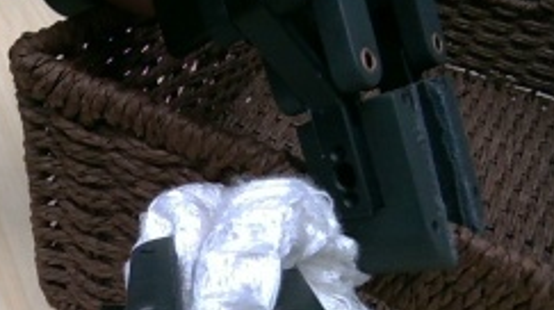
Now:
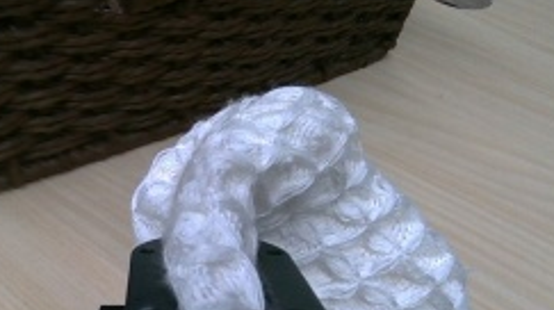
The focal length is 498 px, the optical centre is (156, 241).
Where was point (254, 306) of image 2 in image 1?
moved
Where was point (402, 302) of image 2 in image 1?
out of view
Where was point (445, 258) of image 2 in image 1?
out of view
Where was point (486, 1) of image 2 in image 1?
out of view
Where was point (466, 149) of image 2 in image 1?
out of view
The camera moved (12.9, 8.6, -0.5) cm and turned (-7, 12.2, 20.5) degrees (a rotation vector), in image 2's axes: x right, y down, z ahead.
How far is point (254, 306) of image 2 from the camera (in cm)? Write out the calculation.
Same point in image 1: it moved, so can't triangulate
Depth ≈ 7.9 cm
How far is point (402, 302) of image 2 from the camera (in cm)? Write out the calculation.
Same point in image 1: out of view, so can't triangulate
Depth ≈ 11.5 cm
